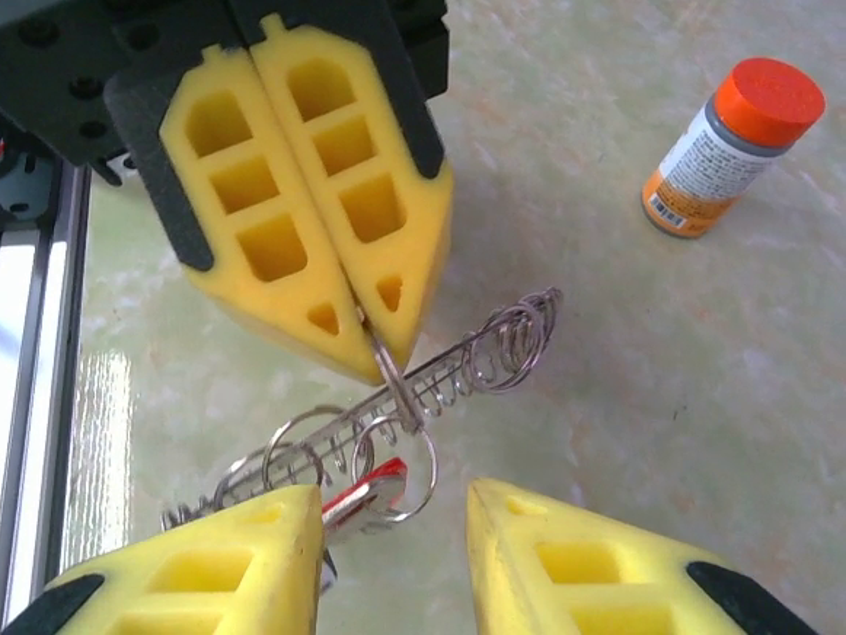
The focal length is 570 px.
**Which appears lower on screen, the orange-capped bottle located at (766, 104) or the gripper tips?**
the gripper tips

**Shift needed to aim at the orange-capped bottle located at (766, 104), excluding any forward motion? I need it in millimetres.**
right 201, up 35

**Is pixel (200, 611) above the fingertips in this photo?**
no

